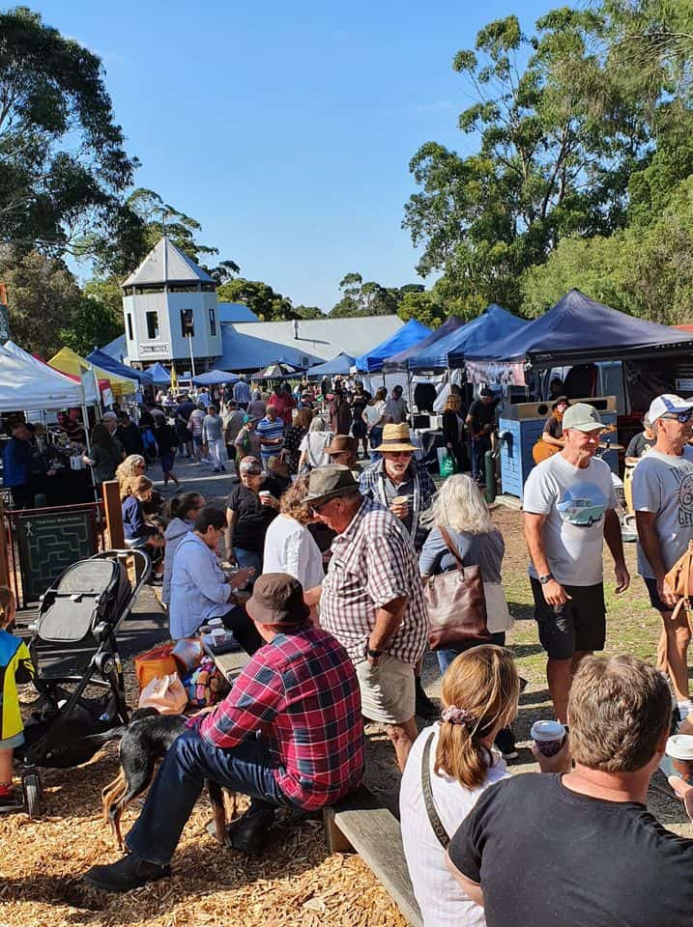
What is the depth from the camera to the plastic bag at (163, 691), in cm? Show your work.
Opposite edges: (139, 697), (188, 697)
Actual size across the line of sight ≈ 27.5 cm
Size in the image = 188 - 139 = 49 px
Focal length ≈ 840 px
Distance from the camera = focal length * actual size / size in the image = 840 * 27.5 / 49 = 471.4 cm
